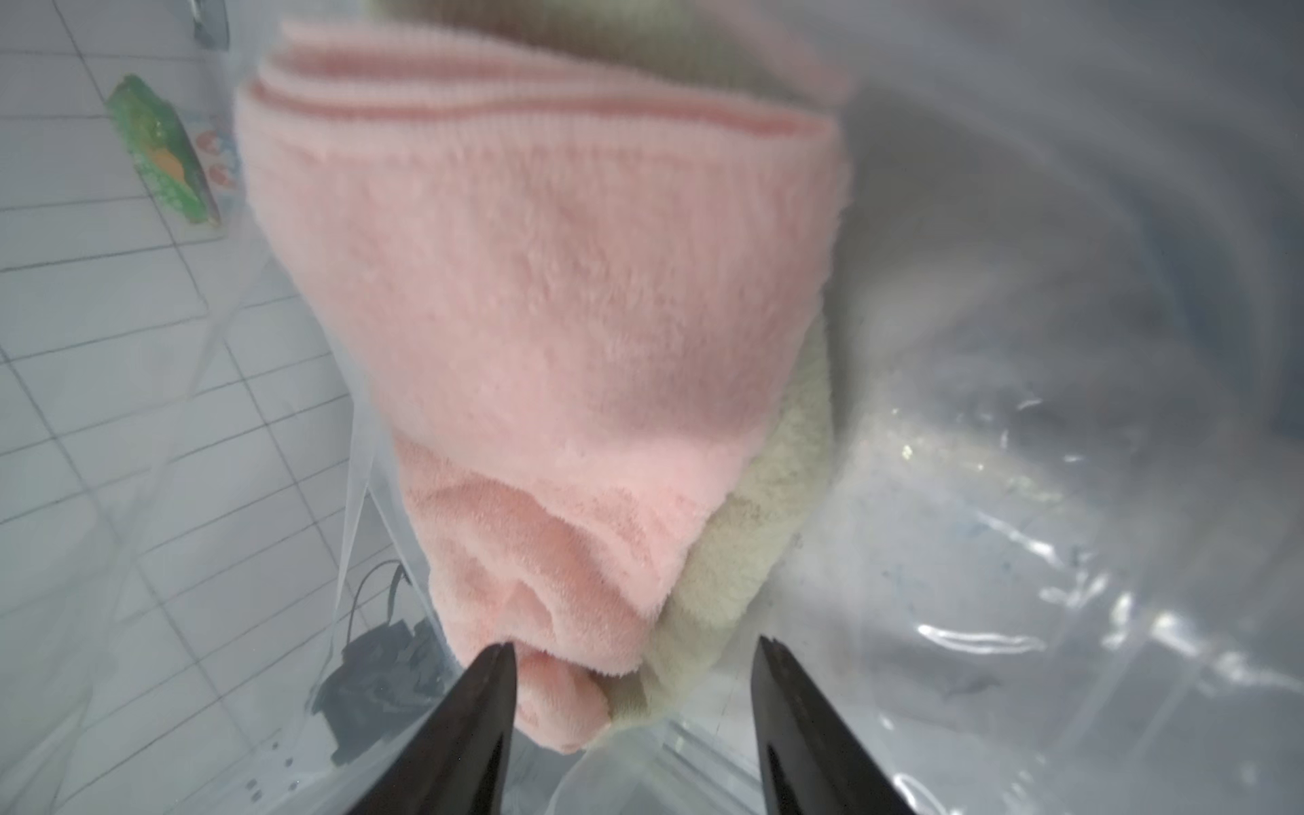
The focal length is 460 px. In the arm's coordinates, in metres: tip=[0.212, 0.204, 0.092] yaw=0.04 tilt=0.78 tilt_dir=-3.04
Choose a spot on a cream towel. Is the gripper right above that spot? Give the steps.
Cream towel: at (765, 522)
Spot straight below the gripper: (771, 533)
Gap right in the picture ≈ -0.002 m
Gap up in the picture ≈ 0.003 m
Picture right, in the arm's axes = (cos(yaw), sin(yaw)) = (cos(0.04), sin(0.04)) = (0.999, 0.040)
Picture up, in the arm's axes = (-sin(yaw), cos(yaw)) = (-0.040, 0.999)
Move = gap right * picture right + gap up * picture up = -0.002 * (0.999, 0.040) + 0.003 * (-0.040, 0.999) = (-0.002, 0.003) m
Goal = tip + move = (0.212, 0.204) + (-0.002, 0.003) = (0.210, 0.207) m
Distance to move = sqrt((-0.002)^2 + 0.003^2) = 0.004 m
Lined up (within 0.02 m)? 0.004 < 0.02, so yes
